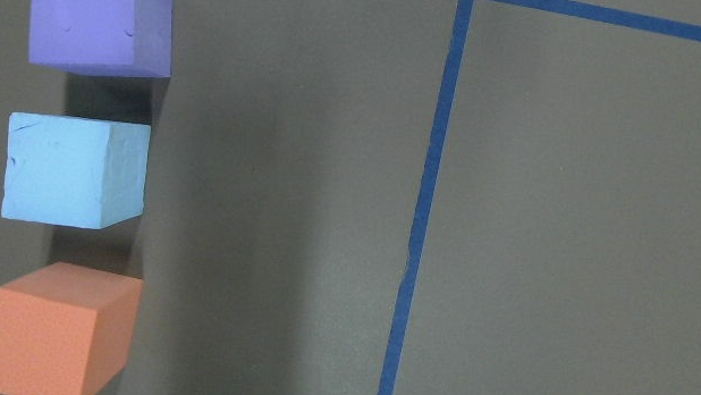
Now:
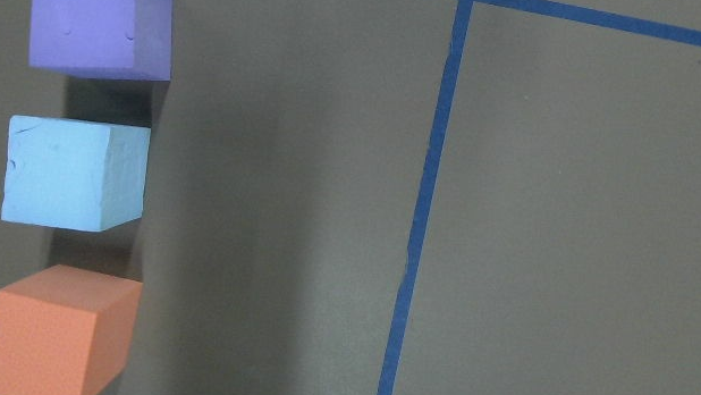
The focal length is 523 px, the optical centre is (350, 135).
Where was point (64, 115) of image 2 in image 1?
[64, 112]
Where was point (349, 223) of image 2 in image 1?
[350, 220]
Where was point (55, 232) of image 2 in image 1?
[55, 229]
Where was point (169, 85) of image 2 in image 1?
[169, 82]
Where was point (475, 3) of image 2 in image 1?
[476, 0]
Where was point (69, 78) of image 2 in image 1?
[69, 75]
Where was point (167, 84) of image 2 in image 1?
[167, 81]
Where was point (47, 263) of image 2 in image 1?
[47, 261]
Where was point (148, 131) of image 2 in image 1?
[148, 128]
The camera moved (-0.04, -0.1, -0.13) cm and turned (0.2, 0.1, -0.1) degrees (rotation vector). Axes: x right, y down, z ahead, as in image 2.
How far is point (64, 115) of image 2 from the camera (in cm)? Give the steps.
Match in image 1: (64, 112)
Lens distortion: small
With the camera's turn undone = (64, 112) rotated by (-0.2, -0.1, 0.1) degrees = (63, 113)
Shift in y = 113 - 115 = -2 px, too small to triangulate
Estimated depth ≈ 36.2 cm
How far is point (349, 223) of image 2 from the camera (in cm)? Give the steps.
Match in image 1: (350, 220)
Lens distortion: small
With the camera's turn undone = (350, 220) rotated by (-0.2, -0.1, 0.1) degrees = (349, 222)
Shift in y = 222 - 223 = -1 px, too small to triangulate
Estimated depth ≈ 35.9 cm
